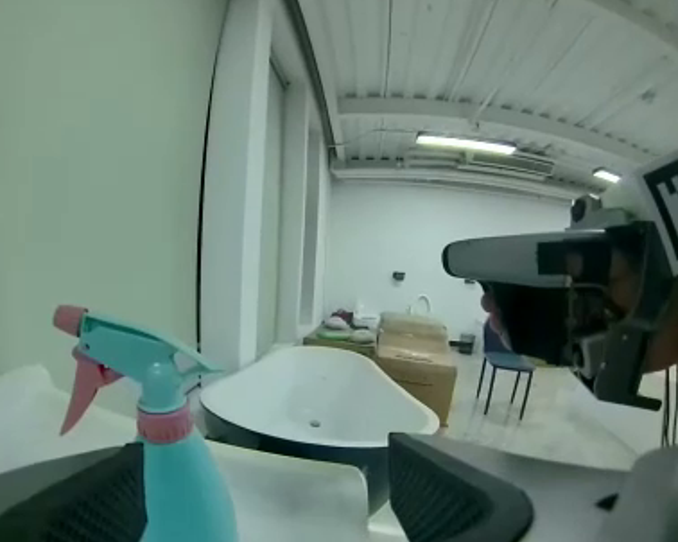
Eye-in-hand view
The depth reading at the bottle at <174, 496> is 9.3 cm.
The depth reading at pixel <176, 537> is 8.6 cm.
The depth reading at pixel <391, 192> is 411.8 cm.
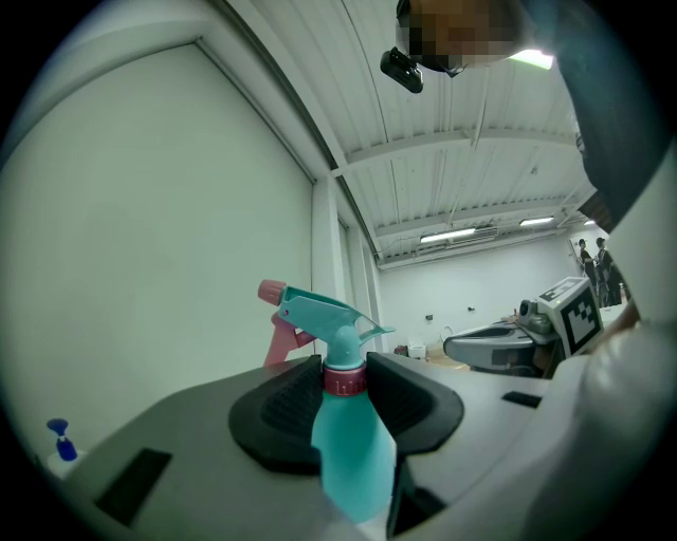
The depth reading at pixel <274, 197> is 92.0 cm.
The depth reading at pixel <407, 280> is 387.5 cm.
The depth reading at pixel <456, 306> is 329.9 cm.
